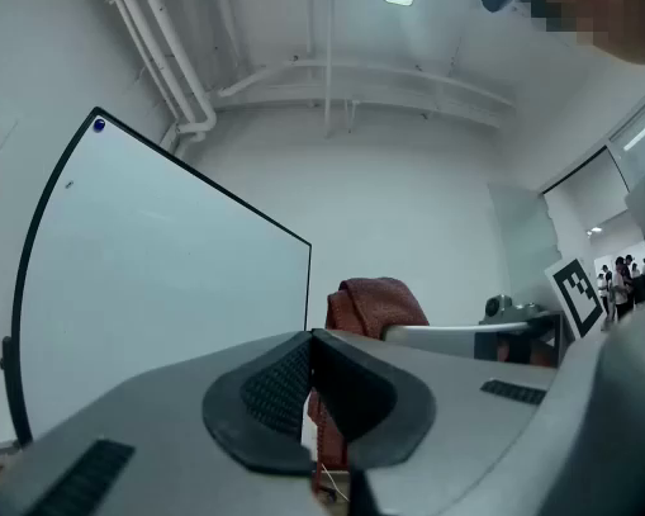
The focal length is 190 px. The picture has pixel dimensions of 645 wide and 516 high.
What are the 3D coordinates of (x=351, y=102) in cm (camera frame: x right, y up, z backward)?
(35.8, 172.8, -174.2)

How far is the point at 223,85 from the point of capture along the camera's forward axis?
1.43 metres

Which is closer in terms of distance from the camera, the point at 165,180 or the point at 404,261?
the point at 165,180

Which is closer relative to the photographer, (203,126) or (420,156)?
(203,126)

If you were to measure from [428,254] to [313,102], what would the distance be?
2059 mm

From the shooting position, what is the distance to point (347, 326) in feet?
0.42

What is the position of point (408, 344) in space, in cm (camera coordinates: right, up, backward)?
(5.7, -5.7, -11.8)

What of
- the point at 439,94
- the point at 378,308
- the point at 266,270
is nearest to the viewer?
the point at 378,308

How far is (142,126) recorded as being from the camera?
3.078ft

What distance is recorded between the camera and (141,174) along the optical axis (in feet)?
1.19

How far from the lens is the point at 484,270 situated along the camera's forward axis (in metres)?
1.48

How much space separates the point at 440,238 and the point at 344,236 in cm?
84.9

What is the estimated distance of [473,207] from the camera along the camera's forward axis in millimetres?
1606

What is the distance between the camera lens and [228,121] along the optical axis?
1830 millimetres

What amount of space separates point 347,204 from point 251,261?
107.3cm

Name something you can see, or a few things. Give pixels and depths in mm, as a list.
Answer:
- cloth [373,303]: 141 mm

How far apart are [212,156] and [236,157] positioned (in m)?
0.31

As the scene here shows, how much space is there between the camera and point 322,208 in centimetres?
157.7
